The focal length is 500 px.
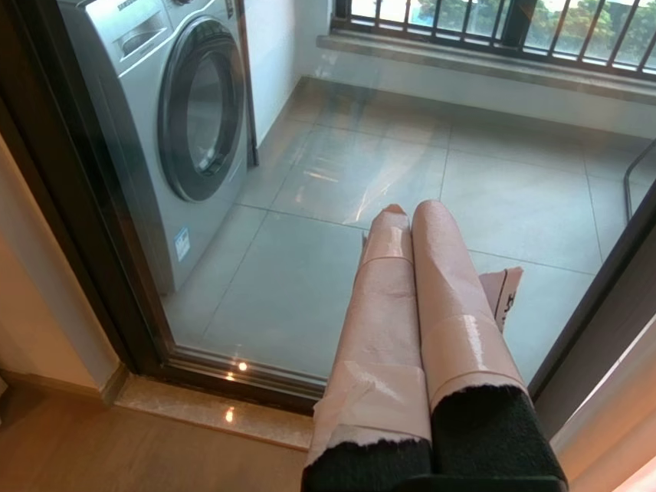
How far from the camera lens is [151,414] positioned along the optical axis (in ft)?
4.177

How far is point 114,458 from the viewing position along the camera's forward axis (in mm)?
1205

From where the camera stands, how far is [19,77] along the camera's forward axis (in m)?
0.715

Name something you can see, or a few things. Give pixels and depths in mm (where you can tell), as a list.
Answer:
- silver front-loading washing machine (173, 123)
- wood floor (31, 467): 1194 mm

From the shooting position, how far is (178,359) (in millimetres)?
1281

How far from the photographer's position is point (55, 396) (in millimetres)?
1310
